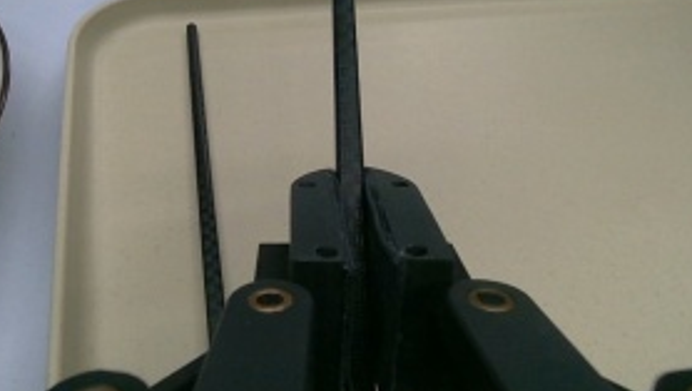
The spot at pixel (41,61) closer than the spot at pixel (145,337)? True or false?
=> false
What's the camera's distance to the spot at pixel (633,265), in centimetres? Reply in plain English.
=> Relative to the camera, the spot at pixel (633,265) sits at a depth of 18.1 cm.
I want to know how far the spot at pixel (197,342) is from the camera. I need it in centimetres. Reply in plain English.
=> In camera coordinates, the spot at pixel (197,342) has a depth of 14.0 cm.
